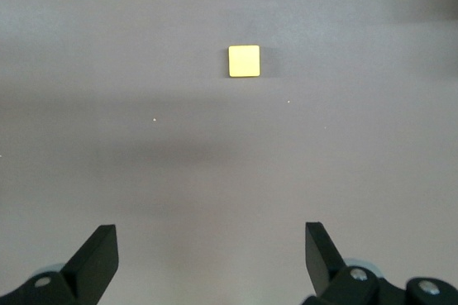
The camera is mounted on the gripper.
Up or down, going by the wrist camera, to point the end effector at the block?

Up.

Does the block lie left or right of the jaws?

Right.

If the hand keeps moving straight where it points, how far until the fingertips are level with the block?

37.2 cm.

